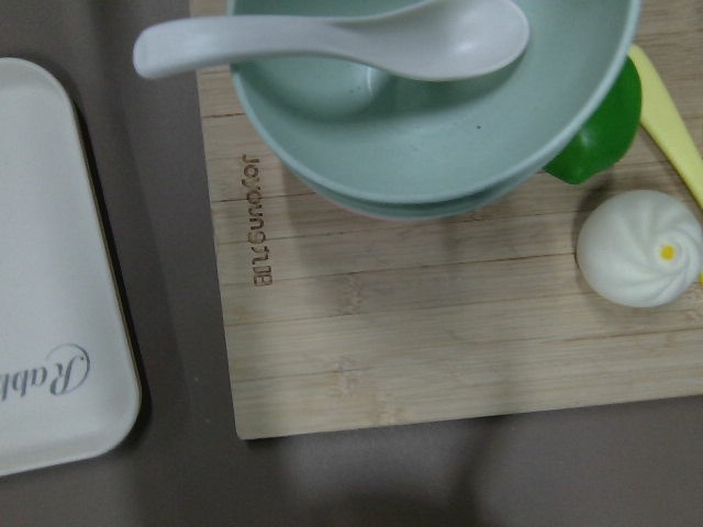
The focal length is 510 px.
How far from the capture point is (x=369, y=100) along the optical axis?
0.220m

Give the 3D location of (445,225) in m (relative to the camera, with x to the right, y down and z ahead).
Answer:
(0.050, -0.020, 0.276)

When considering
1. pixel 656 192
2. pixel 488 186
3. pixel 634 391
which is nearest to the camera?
pixel 488 186

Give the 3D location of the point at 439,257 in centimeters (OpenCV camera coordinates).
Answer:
(4.7, -0.2, 27.7)

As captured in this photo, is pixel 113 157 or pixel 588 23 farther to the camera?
pixel 113 157

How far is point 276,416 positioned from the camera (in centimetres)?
28.2

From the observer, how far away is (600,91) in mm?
147

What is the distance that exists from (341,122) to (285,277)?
97 mm

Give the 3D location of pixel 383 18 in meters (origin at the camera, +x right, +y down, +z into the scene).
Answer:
(0.012, -0.093, 0.194)

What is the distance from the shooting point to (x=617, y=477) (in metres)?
0.300

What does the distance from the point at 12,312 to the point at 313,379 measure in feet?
0.588

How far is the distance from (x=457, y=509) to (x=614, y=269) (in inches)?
6.56

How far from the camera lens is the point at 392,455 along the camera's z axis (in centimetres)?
29.9

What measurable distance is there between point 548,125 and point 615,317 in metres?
0.158

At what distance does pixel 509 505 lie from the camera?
0.987ft

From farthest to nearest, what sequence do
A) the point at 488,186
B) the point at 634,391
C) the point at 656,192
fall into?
the point at 634,391, the point at 656,192, the point at 488,186

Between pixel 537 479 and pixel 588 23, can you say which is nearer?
pixel 588 23

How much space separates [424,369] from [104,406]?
0.612ft

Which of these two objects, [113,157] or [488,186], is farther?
[113,157]

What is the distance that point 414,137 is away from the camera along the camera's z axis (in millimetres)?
213

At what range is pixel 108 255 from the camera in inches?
11.45

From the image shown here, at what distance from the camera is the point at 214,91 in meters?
0.270

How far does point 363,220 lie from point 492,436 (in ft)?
0.488
